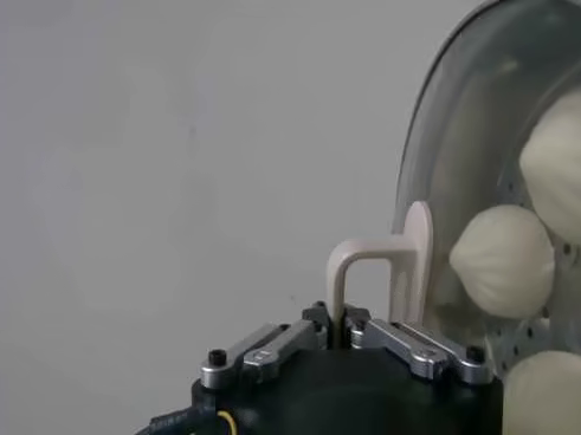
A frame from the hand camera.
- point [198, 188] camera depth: 52 centimeters
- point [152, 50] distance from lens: 50 centimeters
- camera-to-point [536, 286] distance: 25 centimeters
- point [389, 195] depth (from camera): 52 centimeters
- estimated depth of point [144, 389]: 56 centimeters
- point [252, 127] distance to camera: 51 centimeters
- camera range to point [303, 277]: 53 centimeters
